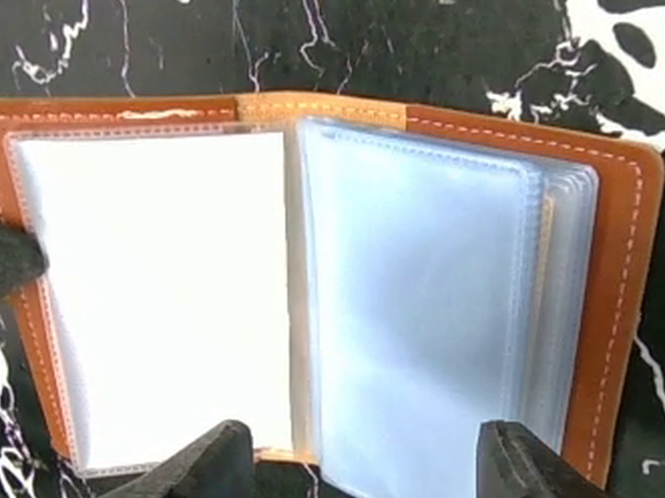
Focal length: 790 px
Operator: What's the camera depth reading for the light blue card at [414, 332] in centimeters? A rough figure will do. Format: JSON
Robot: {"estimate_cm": 18}
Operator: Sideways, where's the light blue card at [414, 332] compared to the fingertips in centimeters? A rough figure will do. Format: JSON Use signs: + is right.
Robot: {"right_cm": 1}
